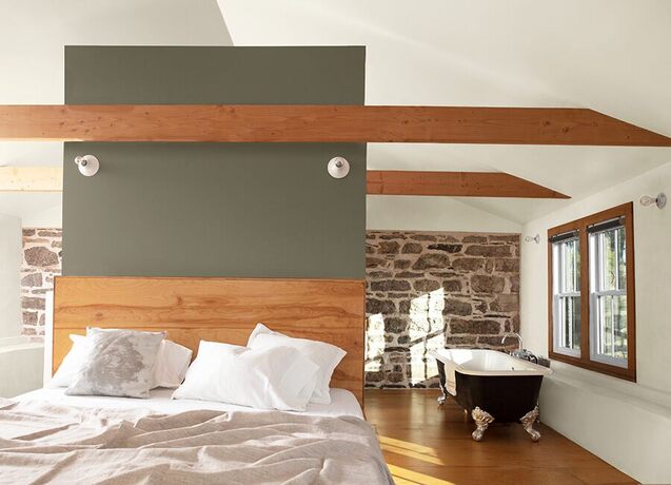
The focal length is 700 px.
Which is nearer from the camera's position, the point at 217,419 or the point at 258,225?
the point at 217,419

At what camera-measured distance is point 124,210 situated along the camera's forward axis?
4855 mm

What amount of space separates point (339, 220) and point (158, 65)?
167 centimetres

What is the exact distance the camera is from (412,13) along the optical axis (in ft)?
14.3

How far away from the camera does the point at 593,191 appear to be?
259 inches

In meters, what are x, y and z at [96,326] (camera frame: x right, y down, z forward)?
(-1.61, 0.56, 4.75)

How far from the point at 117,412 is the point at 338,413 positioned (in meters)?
1.11

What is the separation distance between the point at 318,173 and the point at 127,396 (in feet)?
6.21

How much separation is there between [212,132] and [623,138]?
2.66 m

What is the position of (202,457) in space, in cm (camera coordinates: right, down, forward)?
(-49, 79, 258)

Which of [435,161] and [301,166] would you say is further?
[435,161]

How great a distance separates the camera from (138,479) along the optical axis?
227 centimetres

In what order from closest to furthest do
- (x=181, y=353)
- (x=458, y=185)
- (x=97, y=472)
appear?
(x=97, y=472) < (x=181, y=353) < (x=458, y=185)

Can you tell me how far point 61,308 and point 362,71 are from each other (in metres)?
2.61

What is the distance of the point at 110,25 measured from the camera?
202 inches

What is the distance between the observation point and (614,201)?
6137 millimetres

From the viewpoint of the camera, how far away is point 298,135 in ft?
14.8

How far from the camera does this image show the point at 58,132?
4621 mm

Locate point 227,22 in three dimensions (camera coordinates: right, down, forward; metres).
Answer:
(-0.84, -1.69, 5.42)

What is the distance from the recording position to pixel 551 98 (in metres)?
5.02

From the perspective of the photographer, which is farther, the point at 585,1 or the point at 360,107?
the point at 360,107

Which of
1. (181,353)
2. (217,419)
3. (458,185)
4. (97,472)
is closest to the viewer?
(97,472)

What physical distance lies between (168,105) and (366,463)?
289 cm
